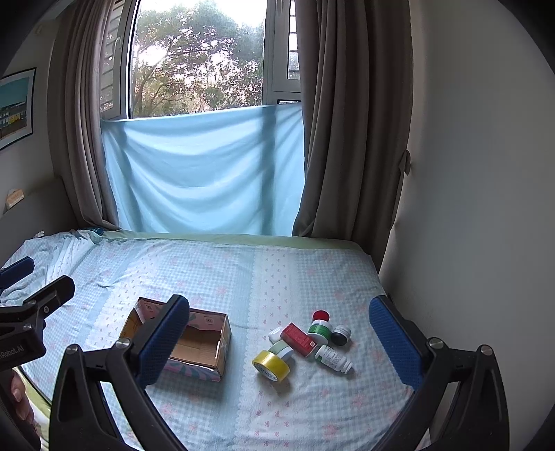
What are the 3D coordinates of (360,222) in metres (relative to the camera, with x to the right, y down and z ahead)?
(0.422, -0.071, 1.026)

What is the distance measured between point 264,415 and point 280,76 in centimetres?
131.0

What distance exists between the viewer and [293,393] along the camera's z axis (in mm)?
450

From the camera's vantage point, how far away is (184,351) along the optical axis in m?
0.529

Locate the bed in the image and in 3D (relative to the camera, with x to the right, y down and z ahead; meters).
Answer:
(222,273), at (-0.223, 0.148, 0.823)

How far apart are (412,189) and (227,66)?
3.542 feet

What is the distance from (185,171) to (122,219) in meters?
0.688

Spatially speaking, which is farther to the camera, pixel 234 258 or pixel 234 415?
pixel 234 258

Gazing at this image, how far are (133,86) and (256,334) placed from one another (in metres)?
1.479

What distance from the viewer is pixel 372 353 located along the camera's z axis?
531 millimetres

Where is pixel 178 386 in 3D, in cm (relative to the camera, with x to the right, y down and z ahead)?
(-27.7, 41.8, 43.5)

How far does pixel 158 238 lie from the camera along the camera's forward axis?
0.993m

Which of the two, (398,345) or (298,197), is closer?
(398,345)

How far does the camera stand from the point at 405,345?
0.074m

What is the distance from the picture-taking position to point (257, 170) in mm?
1088

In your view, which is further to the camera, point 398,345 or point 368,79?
point 368,79

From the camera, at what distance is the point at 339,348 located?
1.832ft

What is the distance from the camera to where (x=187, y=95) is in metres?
0.883
